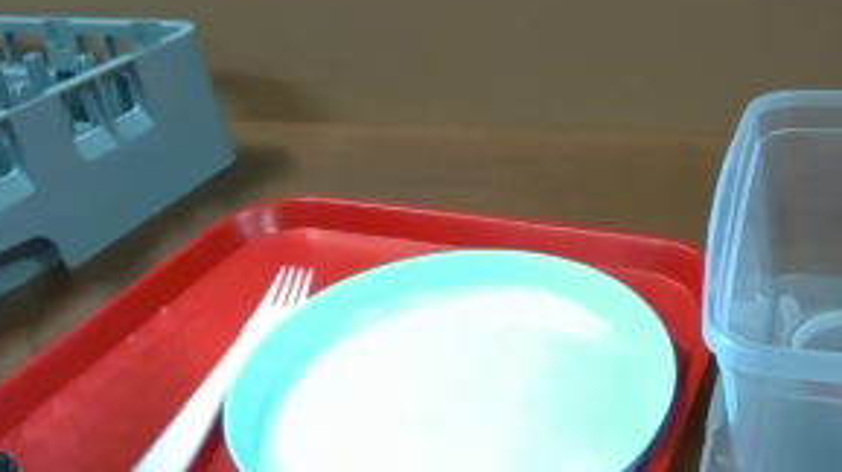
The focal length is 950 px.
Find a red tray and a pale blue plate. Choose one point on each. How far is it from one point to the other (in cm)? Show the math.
Red tray: at (74, 418), depth: about 42.1 cm
Pale blue plate: at (450, 403), depth: about 39.6 cm
Difference in the image plane: about 17.0 cm
Depth difference = 42.1 - 39.6 = 2.5 cm
Straight-line distance = sqrt(difference in the image plane^2 + depth difference^2) = sqrt(17.0^2 + 2.5^2) = 17.2 cm
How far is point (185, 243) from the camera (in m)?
0.56
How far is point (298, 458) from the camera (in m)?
0.37
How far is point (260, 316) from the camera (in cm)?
47.2
